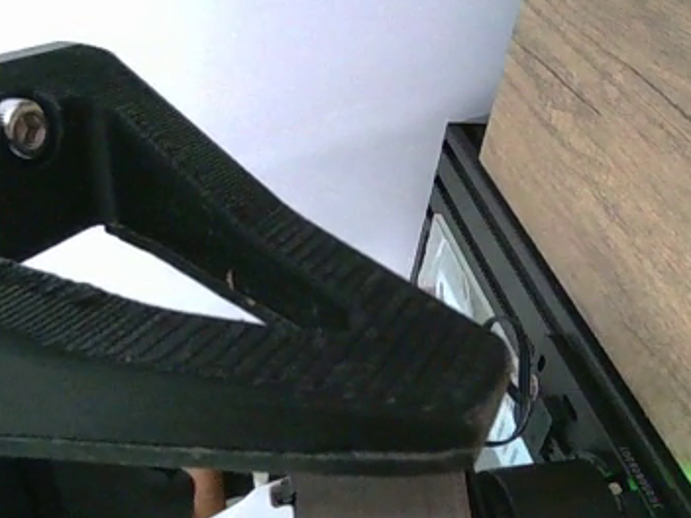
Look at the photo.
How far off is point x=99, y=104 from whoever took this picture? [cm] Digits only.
10.5
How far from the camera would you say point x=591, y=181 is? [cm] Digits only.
37.6
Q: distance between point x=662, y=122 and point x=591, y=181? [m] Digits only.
0.058
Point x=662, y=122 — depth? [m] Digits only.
0.323
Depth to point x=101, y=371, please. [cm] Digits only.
6.8
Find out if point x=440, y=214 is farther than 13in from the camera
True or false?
True
